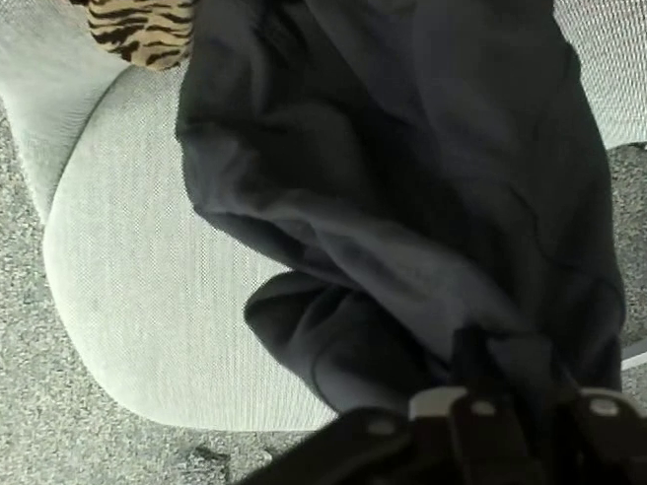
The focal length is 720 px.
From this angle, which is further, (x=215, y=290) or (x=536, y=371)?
(x=215, y=290)

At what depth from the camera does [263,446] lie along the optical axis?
132.7cm

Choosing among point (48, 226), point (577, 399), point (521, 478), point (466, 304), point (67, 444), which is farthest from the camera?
point (67, 444)

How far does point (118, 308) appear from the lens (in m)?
0.674

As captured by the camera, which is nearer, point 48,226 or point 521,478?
point 521,478

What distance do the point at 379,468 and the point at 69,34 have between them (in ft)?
1.028

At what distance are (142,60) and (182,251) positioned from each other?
1.133 ft

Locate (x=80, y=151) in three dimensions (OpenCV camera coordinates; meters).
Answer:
(-0.202, -0.076, 0.626)

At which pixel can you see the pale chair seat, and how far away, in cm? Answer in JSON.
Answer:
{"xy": [162, 306], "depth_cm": 67.4}

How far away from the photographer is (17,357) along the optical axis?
1212 mm

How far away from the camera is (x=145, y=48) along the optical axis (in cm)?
31.3

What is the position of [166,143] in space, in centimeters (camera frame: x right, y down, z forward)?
(-13.0, -8.2, 61.7)

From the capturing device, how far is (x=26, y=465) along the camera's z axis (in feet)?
4.266

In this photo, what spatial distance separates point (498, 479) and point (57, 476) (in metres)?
1.375

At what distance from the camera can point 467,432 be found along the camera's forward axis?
11.7cm

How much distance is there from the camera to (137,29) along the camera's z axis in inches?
11.66

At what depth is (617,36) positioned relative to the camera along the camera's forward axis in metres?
0.347

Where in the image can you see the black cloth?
(417, 147)
